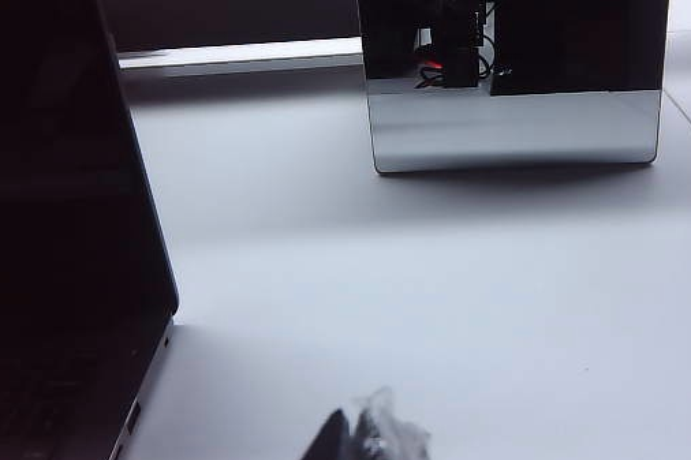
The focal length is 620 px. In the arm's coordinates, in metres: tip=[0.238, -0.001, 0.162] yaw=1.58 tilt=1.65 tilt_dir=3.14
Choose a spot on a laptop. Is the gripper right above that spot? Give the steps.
Laptop: pixel (73, 299)
Where the gripper would land: below the picture
Gap right in the picture ≈ -0.169 m
Gap up in the picture ≈ 0.174 m
Picture right, in the arm's axes = (cos(yaw), sin(yaw)) = (cos(1.58), sin(1.58)) = (-0.009, 1.000)
Picture up, in the arm's axes = (-sin(yaw), cos(yaw)) = (-1.000, -0.009)
Move = gap right * picture right + gap up * picture up = -0.169 * (-0.009, 1.000) + 0.174 * (-1.000, -0.009) = (-0.172, -0.171) m
Target = tip + move = (0.238, -0.001) + (-0.172, -0.171) = (0.066, -0.172) m
Length of the move = sqrt((-0.172)^2 + (-0.171)^2) = 0.243 m
Lined up (within 0.02 m)? 0.243 >= 0.02, so no
